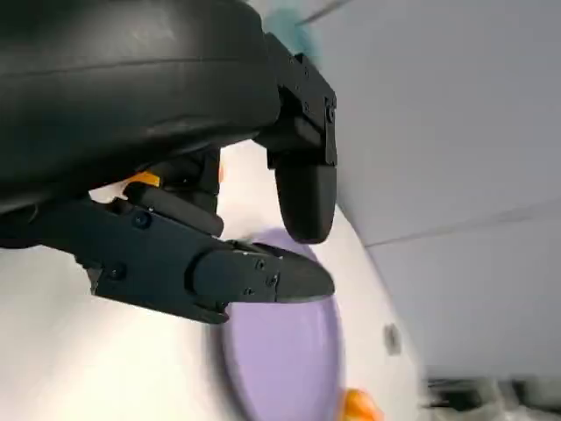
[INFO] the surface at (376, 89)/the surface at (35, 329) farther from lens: The surface at (376, 89).
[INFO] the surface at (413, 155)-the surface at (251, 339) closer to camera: The surface at (251, 339).
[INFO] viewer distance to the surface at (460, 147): 17.7 inches.
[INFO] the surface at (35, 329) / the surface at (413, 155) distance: 17.9 inches.
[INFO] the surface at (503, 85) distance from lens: 15.8 inches.
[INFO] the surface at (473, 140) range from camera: 17.3 inches.
